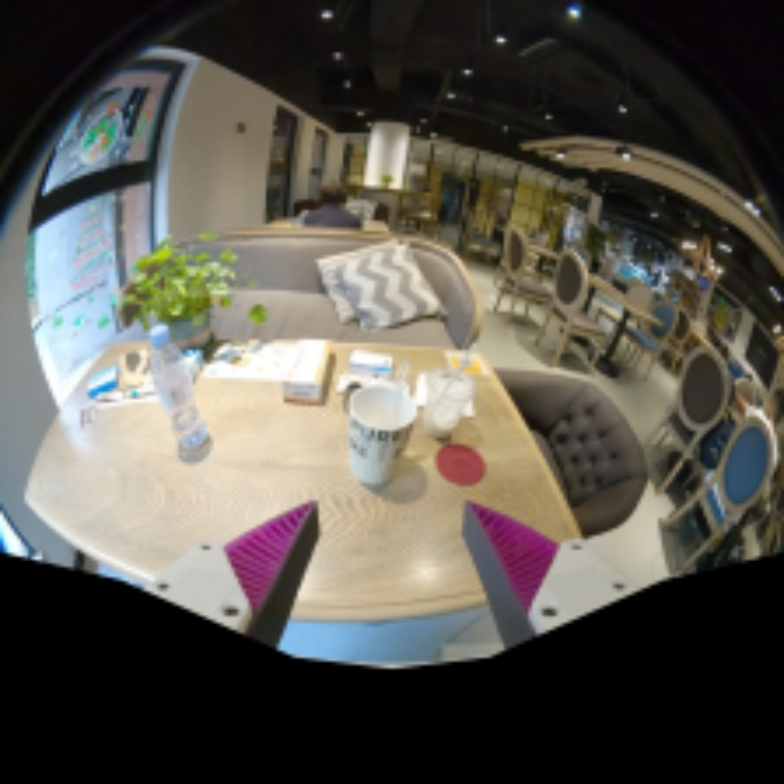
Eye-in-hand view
[request] Along the image's horizontal, which way should someone push the white mug to move it toward the green potted plant, left or right?
[reply] left
[request] If you stood in front of the camera facing into its lens, which hand would be on the side of the green potted plant: right or left?
[reply] right
[request] With only the camera's flash lighting them and equally reflective surfaces, which should I tell someone will look brighter, the book or the white mug?
[reply] the white mug
[request] For a time-of-flight sensor at the lens, would the white mug or the book return its echo earlier? Answer the white mug or the book.
[reply] the white mug
